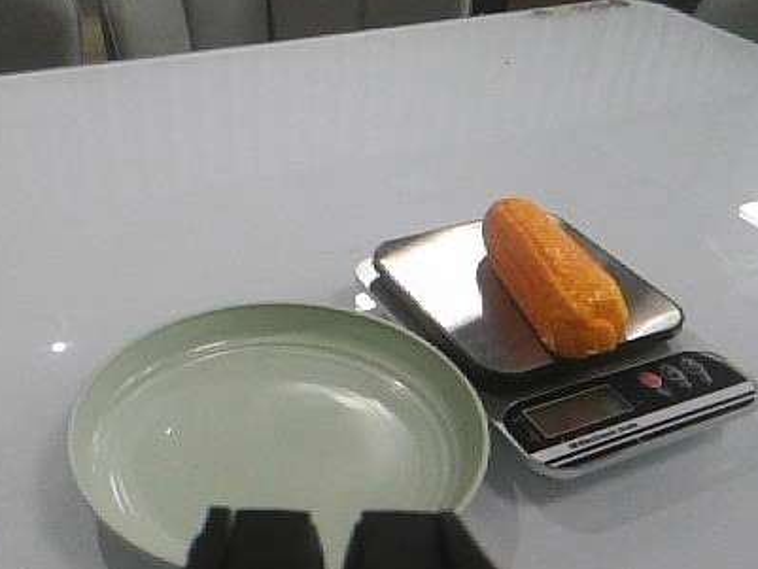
> On the screen, which way vertically is the scale at (575,418) from the corn? Up or down?
down
> Is the corn less wide than 30mm?
no
> Which way must the corn move to reach the plate at (324,411), left or right?
left
> To head to the plate at (324,411), should the corn move down or up in the image?
down
> In this wrist photo, which way must the scale at (575,418) be shifted sideways to sit at the horizontal centre?
left
